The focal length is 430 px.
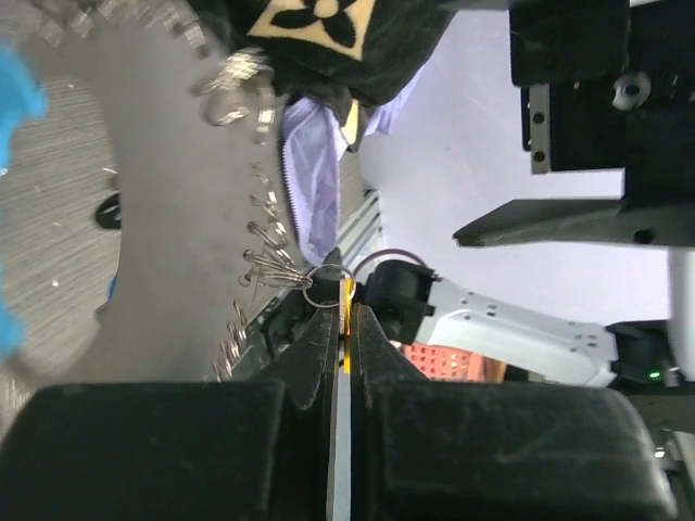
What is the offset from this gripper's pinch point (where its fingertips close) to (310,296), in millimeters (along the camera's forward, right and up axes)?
(351, -42, -24)

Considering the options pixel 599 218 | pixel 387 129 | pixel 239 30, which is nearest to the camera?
pixel 599 218

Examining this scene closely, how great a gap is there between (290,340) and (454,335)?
0.176 m

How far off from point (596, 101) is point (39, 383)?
324 millimetres

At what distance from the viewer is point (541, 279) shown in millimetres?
732

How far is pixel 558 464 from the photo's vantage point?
3.0cm

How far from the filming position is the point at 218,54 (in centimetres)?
34.1

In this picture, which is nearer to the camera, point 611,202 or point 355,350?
point 355,350

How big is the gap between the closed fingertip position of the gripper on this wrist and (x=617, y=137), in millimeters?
163

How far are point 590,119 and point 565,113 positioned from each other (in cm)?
1.2

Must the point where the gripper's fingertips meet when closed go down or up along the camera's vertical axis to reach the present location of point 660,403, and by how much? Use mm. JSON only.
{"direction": "down", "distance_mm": 113}

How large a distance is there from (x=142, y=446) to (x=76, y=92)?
0.278 metres

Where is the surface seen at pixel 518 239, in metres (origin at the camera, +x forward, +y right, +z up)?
(0.178, 0.072, 0.010)

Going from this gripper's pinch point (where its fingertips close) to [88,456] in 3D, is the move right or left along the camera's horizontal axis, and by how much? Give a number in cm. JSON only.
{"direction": "left", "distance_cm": 1.7}

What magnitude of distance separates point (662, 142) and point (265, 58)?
12.87 inches

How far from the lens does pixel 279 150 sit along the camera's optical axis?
1.482 feet

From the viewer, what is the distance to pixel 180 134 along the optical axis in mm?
324

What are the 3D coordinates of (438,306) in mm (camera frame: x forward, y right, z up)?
(439, 93, -46)

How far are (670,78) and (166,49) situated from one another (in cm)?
30.2

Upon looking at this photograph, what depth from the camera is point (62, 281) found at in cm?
24.0

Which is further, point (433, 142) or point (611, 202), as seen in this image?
point (433, 142)

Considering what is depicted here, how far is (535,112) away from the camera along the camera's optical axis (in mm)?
220

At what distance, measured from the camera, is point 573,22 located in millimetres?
191

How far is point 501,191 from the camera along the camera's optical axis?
0.696 m

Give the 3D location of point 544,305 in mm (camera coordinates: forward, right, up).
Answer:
(751, 349, -77)

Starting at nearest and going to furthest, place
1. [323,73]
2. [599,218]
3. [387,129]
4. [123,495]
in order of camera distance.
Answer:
[123,495] → [599,218] → [323,73] → [387,129]

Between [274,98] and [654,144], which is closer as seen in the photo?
[654,144]
